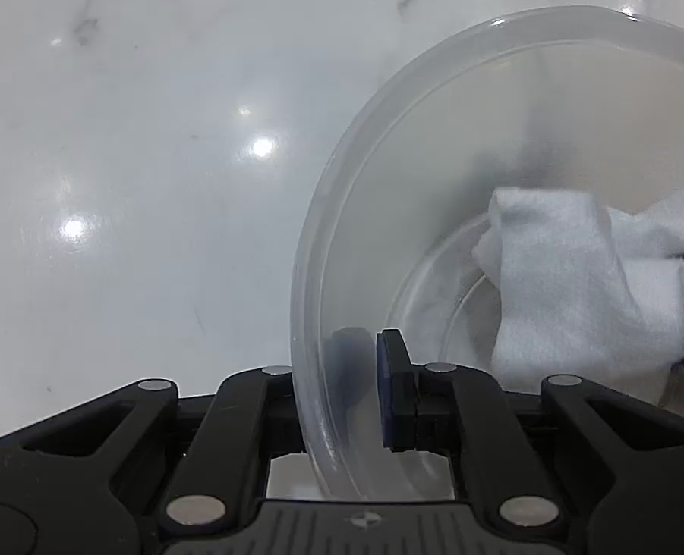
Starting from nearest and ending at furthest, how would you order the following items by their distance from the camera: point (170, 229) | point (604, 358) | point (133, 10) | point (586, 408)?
point (586, 408) < point (604, 358) < point (170, 229) < point (133, 10)

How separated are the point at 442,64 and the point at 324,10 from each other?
0.104 meters

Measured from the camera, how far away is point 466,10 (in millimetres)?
222

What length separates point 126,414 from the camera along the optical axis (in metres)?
0.091

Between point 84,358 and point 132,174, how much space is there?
70 mm

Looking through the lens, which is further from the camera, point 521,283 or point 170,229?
point 170,229

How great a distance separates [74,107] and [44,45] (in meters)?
0.052

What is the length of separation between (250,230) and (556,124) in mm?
105

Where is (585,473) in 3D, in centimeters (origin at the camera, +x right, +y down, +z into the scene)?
(3.4, 2.9, 7.3)

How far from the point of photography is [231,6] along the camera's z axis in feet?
0.748

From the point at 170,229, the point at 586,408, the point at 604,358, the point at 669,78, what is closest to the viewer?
the point at 586,408

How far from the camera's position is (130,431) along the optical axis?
0.081m

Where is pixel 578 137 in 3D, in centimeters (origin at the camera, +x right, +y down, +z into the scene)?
(7.4, -4.3, 16.2)

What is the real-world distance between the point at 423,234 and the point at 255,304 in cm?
5.7

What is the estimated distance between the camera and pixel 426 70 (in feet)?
0.469

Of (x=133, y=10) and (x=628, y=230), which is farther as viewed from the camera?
(x=133, y=10)

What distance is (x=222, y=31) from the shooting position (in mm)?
222

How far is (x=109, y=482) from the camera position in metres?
0.066

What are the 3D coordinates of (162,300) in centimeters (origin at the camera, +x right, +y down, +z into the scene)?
(-5.8, 0.8, 17.9)

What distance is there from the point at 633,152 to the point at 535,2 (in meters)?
0.105

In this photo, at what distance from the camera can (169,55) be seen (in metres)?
0.219

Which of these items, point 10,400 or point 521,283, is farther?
point 10,400

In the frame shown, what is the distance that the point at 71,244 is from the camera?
18.8 cm
